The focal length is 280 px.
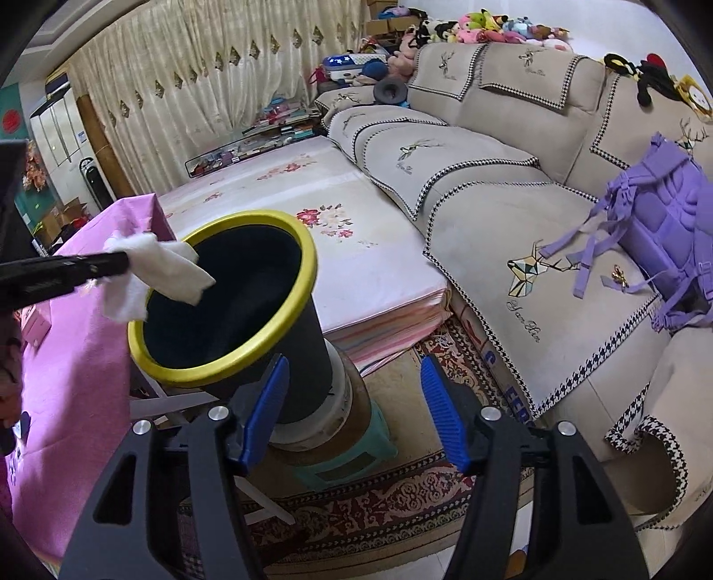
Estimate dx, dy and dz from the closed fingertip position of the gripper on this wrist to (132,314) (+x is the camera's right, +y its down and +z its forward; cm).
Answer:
(-20.4, -1.6, 6.1)

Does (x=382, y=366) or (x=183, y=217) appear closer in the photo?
(x=382, y=366)

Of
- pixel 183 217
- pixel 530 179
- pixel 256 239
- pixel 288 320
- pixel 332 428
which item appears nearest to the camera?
pixel 288 320

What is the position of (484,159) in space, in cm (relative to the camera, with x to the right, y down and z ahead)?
(45.0, -45.6, 78.6)

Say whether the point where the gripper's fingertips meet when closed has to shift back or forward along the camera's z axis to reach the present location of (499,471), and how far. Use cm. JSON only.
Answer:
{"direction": "back", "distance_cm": 7.7}

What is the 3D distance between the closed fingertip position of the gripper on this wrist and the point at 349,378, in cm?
37.7

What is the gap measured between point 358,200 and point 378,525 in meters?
1.272

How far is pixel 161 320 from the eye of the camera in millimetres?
284

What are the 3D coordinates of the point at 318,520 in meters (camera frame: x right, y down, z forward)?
(-0.101, 0.651, 0.574)

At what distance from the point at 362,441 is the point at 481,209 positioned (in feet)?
2.002

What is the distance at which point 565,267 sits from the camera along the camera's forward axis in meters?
0.445

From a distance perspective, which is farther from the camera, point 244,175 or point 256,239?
point 244,175

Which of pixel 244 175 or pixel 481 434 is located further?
pixel 244 175

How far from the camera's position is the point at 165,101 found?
1686 millimetres

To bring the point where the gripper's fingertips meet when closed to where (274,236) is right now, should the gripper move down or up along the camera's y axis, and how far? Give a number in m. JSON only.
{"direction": "up", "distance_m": 0.106}

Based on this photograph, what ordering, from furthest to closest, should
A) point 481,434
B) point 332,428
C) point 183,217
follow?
point 183,217 → point 332,428 → point 481,434

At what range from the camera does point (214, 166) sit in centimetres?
206.6

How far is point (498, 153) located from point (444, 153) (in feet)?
0.751

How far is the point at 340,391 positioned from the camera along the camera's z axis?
16.93 inches

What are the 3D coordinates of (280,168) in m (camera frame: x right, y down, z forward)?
(-0.506, -0.848, 1.712)

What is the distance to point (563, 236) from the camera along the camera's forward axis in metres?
0.488

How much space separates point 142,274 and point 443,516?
84.0cm

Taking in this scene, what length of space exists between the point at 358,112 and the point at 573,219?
137.2cm

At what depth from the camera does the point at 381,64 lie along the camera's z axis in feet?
5.096

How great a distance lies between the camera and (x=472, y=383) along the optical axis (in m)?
0.796

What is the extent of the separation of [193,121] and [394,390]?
9.580ft

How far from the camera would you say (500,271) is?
1.810ft
